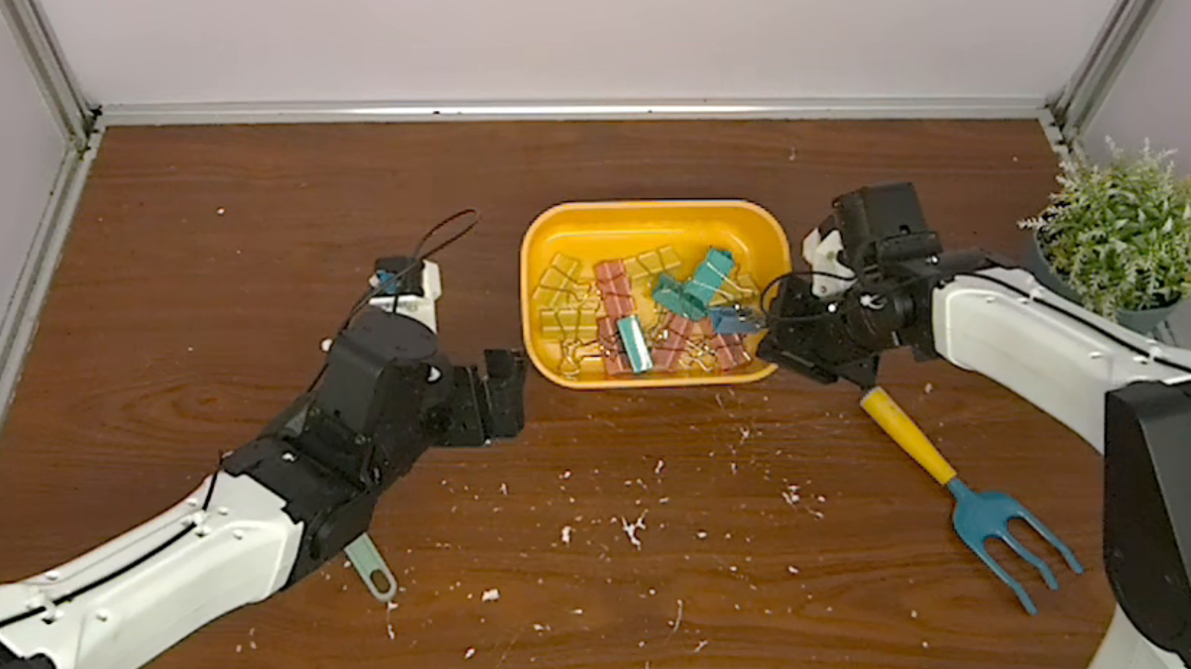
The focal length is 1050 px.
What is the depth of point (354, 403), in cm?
65.2
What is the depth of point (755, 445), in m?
0.961
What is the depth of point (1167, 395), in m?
0.518
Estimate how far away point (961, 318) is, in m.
0.665
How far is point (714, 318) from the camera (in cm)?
97.1
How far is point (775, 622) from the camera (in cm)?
86.3
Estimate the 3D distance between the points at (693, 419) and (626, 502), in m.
0.106
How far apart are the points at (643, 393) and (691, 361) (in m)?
0.055
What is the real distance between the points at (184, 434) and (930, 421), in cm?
69.5
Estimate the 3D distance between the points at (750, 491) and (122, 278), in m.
0.681
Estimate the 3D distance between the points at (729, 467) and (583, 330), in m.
0.180
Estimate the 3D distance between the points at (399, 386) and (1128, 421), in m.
0.400
